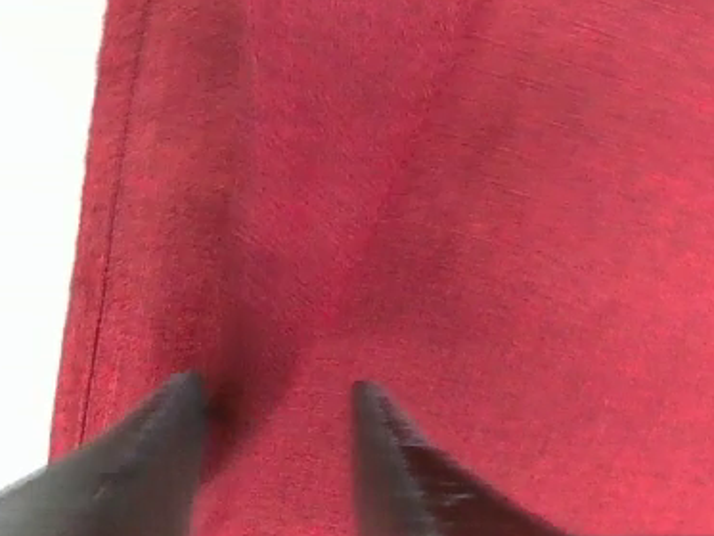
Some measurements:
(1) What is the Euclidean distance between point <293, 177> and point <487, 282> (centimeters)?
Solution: Straight line: 6.5 cm.
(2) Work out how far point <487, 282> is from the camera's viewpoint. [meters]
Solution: The camera is 0.217 m from point <487, 282>.
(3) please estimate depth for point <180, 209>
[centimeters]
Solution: Maybe 19.2 cm.
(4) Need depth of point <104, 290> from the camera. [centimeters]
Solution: The camera is 19.8 cm from point <104, 290>.
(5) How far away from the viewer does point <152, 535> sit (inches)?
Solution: The camera is 3.9 in from point <152, 535>.
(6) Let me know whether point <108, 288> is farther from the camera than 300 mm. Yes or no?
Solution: no
